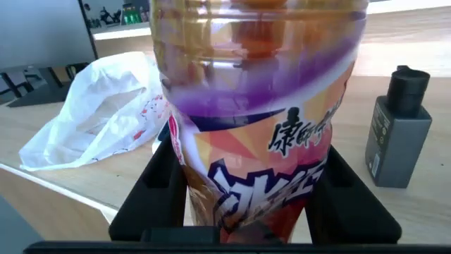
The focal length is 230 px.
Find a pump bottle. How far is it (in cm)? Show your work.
Position in the image: (398, 134)
Edge pixels: (385, 186), (414, 70)
Size in the image = √((414 − 385)² + (186 − 70)²) = 120 px
Physical size ≈ 14.1 cm
Distance from the camera = focal length × physical size ÷ size in the image = 230 × 14.1 ÷ 120 = 27.0 cm
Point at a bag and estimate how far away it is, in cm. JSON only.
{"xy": [99, 121], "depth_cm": 59.1}
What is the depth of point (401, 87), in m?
0.241
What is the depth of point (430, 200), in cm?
26.2
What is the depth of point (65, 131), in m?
0.512
